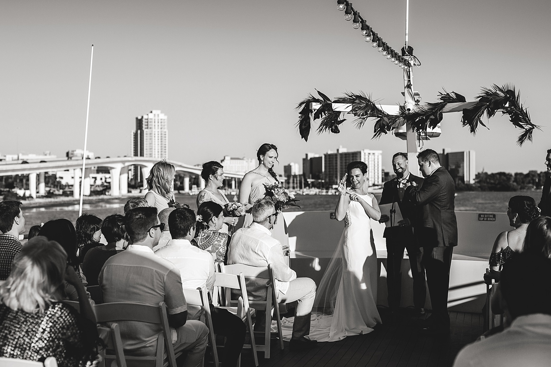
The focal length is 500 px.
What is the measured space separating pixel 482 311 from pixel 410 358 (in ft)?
6.11

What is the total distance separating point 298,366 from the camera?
3859 mm

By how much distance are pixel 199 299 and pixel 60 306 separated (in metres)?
1.42

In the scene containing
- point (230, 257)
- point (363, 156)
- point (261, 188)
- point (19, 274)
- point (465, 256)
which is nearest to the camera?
point (19, 274)

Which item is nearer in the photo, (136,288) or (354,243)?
(136,288)

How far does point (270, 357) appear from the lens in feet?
13.5

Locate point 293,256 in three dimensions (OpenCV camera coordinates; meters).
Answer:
(0.24, 0.98, 6.72)

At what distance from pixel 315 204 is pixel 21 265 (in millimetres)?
73359

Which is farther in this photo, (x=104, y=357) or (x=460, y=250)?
(x=460, y=250)

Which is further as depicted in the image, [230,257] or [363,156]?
[363,156]

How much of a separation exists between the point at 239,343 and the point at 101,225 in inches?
64.4

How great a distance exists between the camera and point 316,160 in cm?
6208

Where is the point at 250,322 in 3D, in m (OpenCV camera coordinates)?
(-0.19, 1.08, 3.88)

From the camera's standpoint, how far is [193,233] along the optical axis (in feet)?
11.5

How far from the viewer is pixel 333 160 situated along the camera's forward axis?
63.2 m

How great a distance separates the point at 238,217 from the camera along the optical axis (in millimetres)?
5743

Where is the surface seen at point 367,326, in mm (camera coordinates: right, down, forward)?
(876, 1364, 4773)

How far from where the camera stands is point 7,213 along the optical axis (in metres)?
3.44

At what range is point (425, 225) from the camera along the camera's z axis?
4.57 m

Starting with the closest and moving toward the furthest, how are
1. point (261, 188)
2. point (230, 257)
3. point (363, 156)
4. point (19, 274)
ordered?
1. point (19, 274)
2. point (230, 257)
3. point (261, 188)
4. point (363, 156)

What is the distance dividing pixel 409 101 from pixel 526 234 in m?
3.58

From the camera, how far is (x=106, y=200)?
4794cm

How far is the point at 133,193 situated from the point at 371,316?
52793 millimetres
